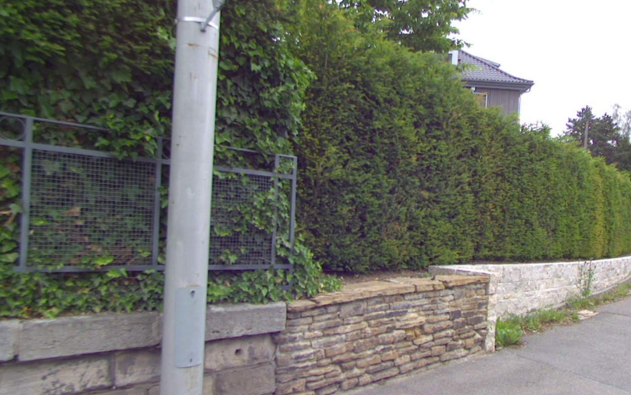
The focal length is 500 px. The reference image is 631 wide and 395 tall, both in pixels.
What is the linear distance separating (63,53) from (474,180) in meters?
5.17

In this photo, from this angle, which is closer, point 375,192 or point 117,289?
point 117,289

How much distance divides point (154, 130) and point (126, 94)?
28cm

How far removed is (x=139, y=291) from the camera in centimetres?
315

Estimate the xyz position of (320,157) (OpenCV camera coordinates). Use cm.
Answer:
(5, -35, 464)

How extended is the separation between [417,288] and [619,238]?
10301 millimetres

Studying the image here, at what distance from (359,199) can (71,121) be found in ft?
8.67

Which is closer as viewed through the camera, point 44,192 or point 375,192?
point 44,192

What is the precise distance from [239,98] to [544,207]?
6374 millimetres

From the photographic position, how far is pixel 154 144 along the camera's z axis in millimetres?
3177

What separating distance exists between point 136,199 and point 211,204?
1.91 ft

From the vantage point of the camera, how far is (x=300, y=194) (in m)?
4.56

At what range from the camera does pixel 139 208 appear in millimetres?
3267

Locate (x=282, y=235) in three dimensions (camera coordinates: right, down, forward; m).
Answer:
(-0.27, 0.32, 4.37)

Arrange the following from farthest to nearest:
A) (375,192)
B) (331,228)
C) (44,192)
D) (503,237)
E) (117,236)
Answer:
(503,237), (375,192), (331,228), (117,236), (44,192)

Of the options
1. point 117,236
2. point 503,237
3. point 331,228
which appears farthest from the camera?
point 503,237

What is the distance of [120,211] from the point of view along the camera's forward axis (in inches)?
126

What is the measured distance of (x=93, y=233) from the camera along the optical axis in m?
3.11

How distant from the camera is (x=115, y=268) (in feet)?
10.0

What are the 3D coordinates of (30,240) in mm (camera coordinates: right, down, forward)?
(-1506, 226, 2835)

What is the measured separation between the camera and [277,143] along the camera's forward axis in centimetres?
380

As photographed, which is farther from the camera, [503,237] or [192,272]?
[503,237]

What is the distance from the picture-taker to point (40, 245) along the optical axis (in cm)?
293
